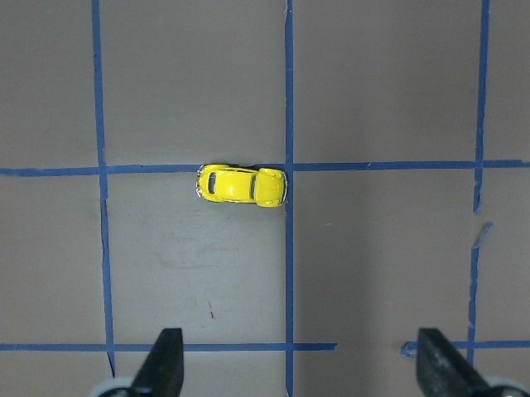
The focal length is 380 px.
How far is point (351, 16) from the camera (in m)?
0.474
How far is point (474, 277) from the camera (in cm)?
50.2
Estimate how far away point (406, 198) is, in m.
0.494
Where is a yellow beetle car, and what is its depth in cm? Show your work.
Position in the image: (221, 182)
Edges: (196, 180), (286, 189)
Apparent size = √((286 - 196)² + (189 - 180)²) = 90 px
True size ≈ 11.3 cm
Depth = focal length · true size / apparent size = 380 · 11.3 / 90 = 47.7 cm
